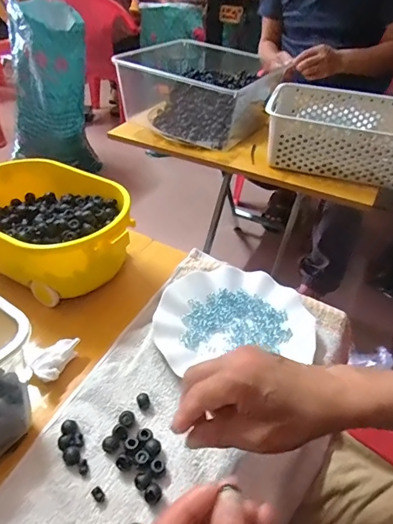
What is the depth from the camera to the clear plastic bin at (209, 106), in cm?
94.4
